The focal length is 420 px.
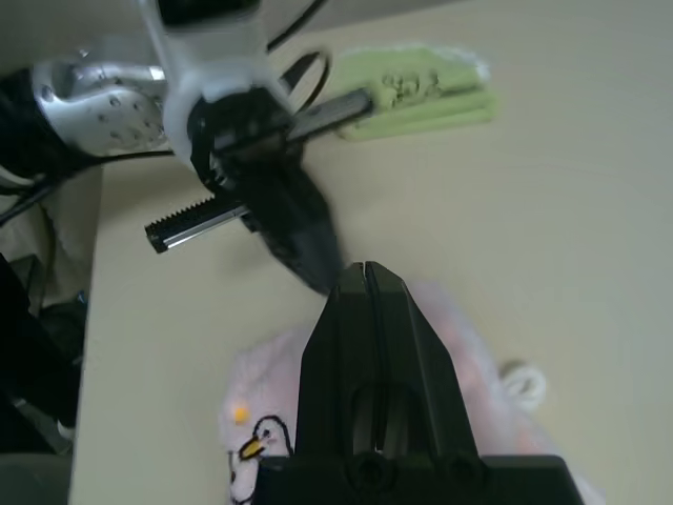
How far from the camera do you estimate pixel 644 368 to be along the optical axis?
20.3cm

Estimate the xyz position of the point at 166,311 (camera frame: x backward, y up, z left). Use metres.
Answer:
(-0.264, -0.038, 0.105)

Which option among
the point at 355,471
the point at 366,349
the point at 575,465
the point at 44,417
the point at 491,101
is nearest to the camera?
the point at 355,471

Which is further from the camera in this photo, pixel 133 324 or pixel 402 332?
pixel 133 324

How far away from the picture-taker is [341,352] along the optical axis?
0.09m

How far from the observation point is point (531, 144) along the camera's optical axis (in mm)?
323

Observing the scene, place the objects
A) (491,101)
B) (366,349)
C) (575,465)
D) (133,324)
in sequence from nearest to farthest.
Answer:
(366,349) < (575,465) < (133,324) < (491,101)

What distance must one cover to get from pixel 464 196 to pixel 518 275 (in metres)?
0.07

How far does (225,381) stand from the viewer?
0.23 m

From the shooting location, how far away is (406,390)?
8.0 cm

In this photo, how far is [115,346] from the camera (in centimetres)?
24.9

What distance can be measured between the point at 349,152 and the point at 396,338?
0.27 metres

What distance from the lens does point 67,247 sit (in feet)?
4.01

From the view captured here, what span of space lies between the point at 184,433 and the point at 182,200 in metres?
0.20

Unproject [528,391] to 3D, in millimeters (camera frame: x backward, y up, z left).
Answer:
(-203, -69, -98)

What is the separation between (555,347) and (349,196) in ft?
0.55

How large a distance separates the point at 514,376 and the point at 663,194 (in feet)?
0.58

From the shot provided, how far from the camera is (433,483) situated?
5.9 cm

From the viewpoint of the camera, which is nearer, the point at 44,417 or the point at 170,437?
the point at 170,437

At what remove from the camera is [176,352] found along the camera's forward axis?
0.24 metres

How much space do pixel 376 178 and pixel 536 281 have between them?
5.32 inches

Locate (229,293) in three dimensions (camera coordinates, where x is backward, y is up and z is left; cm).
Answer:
(-26.9, -2.7, 6.6)

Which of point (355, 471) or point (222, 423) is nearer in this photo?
point (355, 471)
